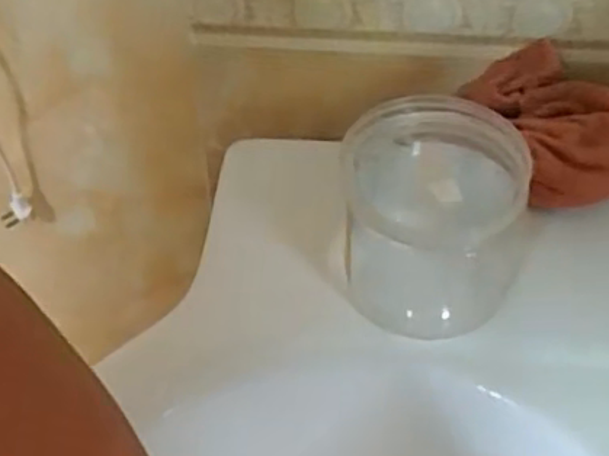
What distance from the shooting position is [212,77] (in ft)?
2.062

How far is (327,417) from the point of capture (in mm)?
497

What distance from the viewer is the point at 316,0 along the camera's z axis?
1.897ft

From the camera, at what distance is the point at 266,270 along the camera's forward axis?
534mm

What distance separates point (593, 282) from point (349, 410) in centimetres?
17.4

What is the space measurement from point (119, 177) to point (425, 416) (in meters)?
0.514

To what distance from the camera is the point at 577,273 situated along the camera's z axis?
534 mm

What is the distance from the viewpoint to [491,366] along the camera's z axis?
1.608ft

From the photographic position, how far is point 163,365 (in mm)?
503

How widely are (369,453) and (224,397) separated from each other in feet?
0.301

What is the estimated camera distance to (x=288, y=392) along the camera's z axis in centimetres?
50.1

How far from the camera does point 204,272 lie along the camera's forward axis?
53.8 cm

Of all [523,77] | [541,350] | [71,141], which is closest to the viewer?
[541,350]

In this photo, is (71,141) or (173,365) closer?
(173,365)

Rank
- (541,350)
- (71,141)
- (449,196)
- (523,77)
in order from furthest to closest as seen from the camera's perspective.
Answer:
(71,141) > (523,77) > (541,350) > (449,196)

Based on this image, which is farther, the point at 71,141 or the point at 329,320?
the point at 71,141

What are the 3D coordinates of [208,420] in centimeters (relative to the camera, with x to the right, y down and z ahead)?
(-5.7, 11.4, 49.5)

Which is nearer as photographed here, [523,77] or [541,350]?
[541,350]

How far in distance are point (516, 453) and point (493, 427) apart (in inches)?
0.74

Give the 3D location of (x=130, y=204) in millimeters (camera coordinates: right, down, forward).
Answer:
(-193, -27, 924)

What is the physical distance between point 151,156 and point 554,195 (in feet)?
1.491

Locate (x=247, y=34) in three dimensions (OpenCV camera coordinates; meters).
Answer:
(-0.041, -0.140, 0.602)

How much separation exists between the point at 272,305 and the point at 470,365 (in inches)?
4.89
